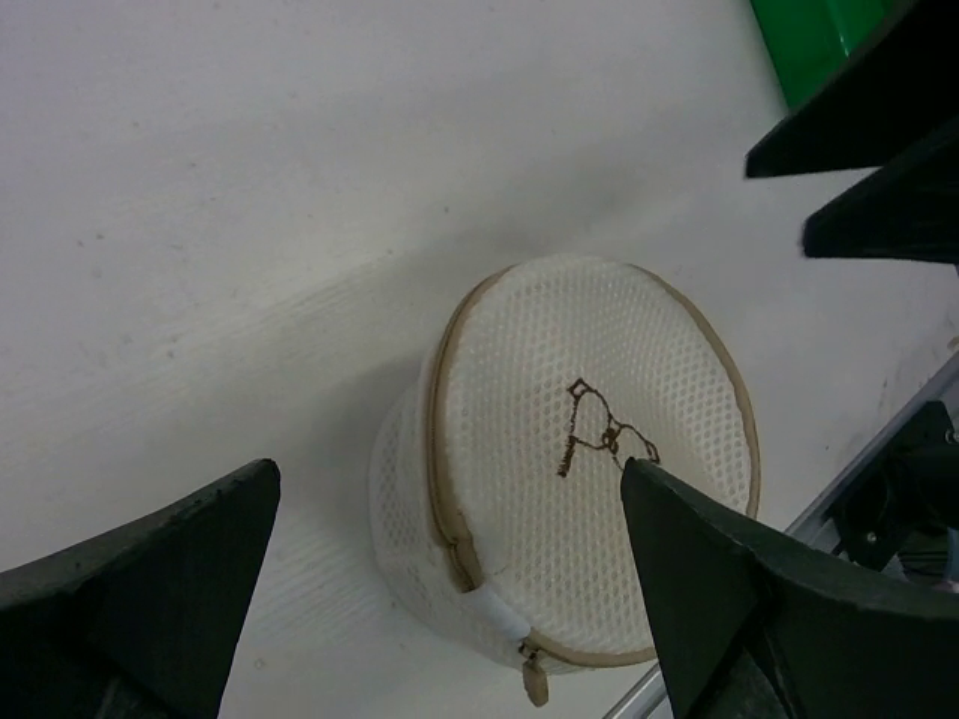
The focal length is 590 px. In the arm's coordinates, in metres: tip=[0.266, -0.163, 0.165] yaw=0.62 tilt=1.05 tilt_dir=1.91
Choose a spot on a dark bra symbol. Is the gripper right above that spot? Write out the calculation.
Dark bra symbol: pixel (597, 430)
Where the gripper would land: (327, 455)
Gap right in the picture: about 0.077 m
Gap up in the picture: about 0.010 m
Picture right, in the arm's axes = (cos(yaw), sin(yaw)) = (cos(0.62), sin(0.62)) = (0.814, 0.581)
Picture up, in the arm's axes = (-sin(yaw), cos(yaw)) = (-0.581, 0.814)
Move = gap right * picture right + gap up * picture up = 0.077 * (0.814, 0.581) + 0.010 * (-0.581, 0.814) = (0.057, 0.053) m
Target = tip + move = (0.266, -0.163) + (0.057, 0.053) = (0.323, -0.110) m
Distance to move = sqrt(0.057^2 + 0.053^2) = 0.078 m
Lined up (within 0.02 m)? 0.078 >= 0.02, so no
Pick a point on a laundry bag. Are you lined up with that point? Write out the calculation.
Laundry bag: pixel (574, 366)
Where the gripper would land: (327, 455)
Gap right in the picture: about 0.069 m
Gap up in the picture: about 0.034 m
Picture right, in the arm's axes = (cos(yaw), sin(yaw)) = (cos(0.62), sin(0.62)) = (0.814, 0.581)
Picture up, in the arm's axes = (-sin(yaw), cos(yaw)) = (-0.581, 0.814)
Move = gap right * picture right + gap up * picture up = 0.069 * (0.814, 0.581) + 0.034 * (-0.581, 0.814) = (0.036, 0.068) m
Target = tip + move = (0.266, -0.163) + (0.036, 0.068) = (0.302, -0.095) m
Distance to move = sqrt(0.036^2 + 0.068^2) = 0.077 m
Lined up (within 0.02 m)? 0.077 >= 0.02, so no
